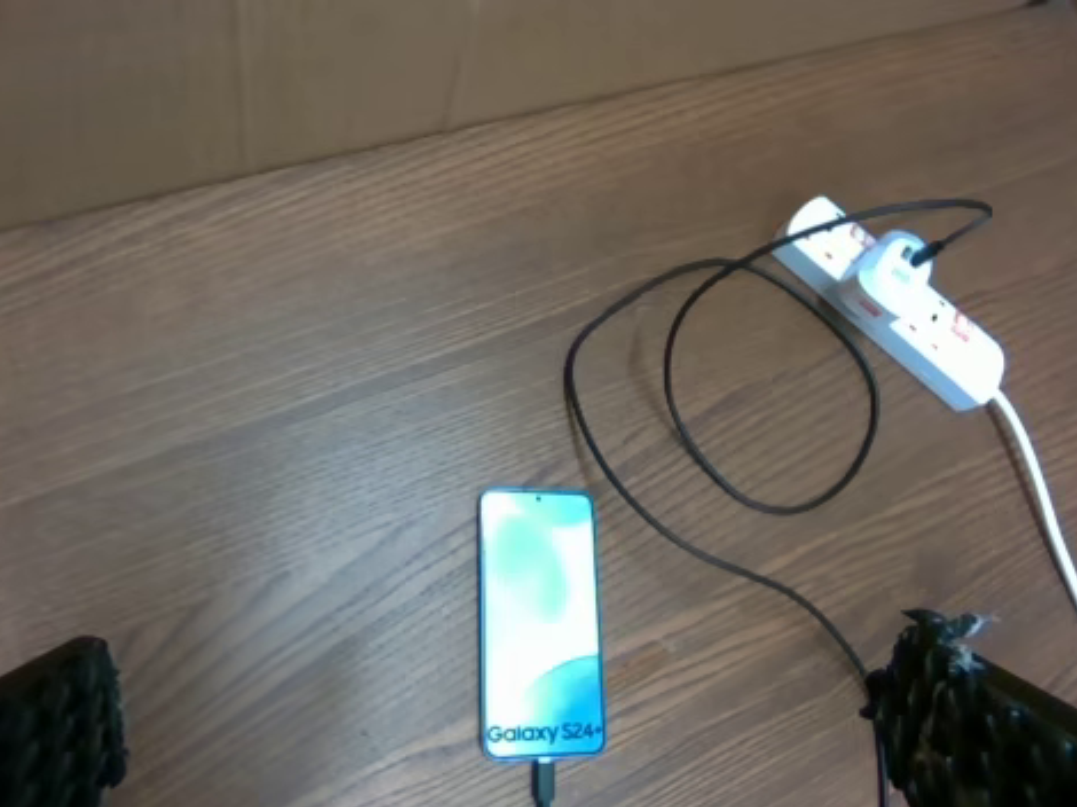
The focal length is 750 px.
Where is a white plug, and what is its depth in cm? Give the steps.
Location: (858, 271)
Edge pixels: (829, 232), (1000, 378)
Size in the image = √((1000 − 829)² + (378 − 232)²) = 225 px
Physical size ≈ 17.7 cm
Distance from the camera = focal length × physical size ÷ size in the image = 750 × 17.7 ÷ 225 = 59.0 cm
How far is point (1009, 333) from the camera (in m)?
0.631
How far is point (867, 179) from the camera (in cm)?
64.2
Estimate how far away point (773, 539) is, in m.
0.520
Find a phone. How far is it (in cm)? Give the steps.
Location: (541, 698)
Edge pixels: (536, 492), (544, 756)
Size in the image = √((544 − 536)² + (756 − 492)²) = 264 px
Physical size ≈ 15.6 cm
Distance from the camera = focal length × physical size ÷ size in the image = 750 × 15.6 ÷ 264 = 44.3 cm
